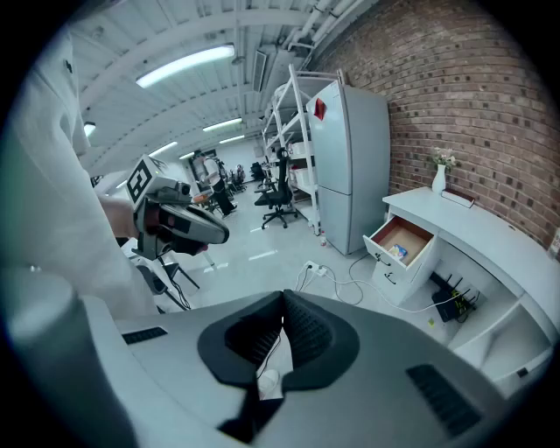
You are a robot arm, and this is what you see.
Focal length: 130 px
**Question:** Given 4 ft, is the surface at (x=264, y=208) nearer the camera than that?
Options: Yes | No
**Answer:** No

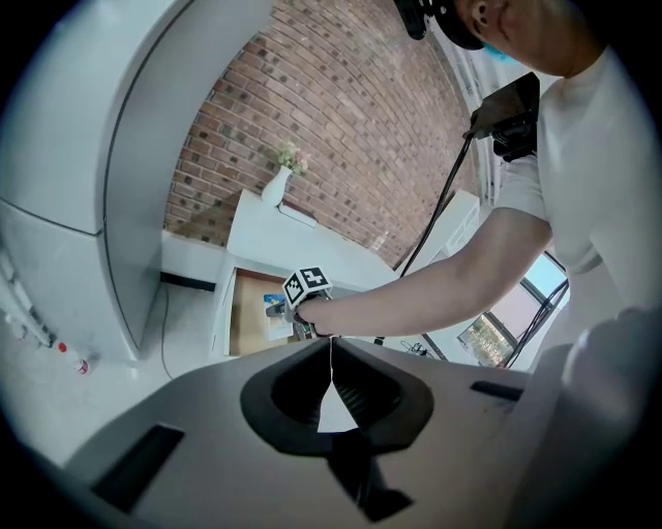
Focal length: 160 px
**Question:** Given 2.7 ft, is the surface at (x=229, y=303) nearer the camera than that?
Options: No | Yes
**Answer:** Yes

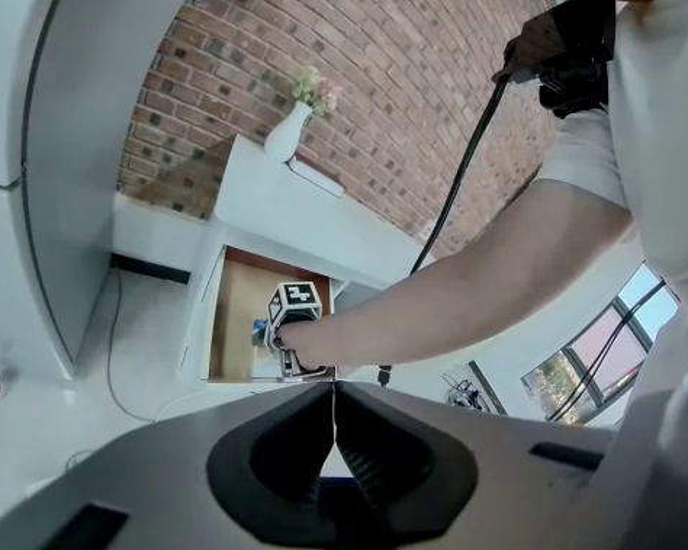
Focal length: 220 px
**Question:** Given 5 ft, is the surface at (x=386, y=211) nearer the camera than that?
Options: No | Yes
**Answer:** Yes

